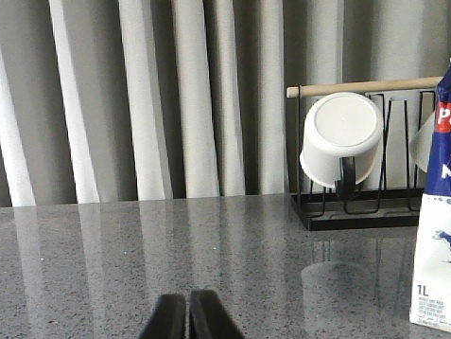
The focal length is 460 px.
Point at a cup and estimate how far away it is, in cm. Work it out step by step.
Position in the image: (342, 123)
Opposite edges: (328, 186), (352, 93)
Size in pixels = sqrt((352 - 328)**2 + (186 - 93)**2) = 96 px
Real size ~ 11.8 cm
Depth = focal length * real size / size in pixels = 460 * 11.8 / 96 = 56.5 cm
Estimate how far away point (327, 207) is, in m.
0.656
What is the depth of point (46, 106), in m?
0.804
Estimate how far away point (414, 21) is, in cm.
68.8
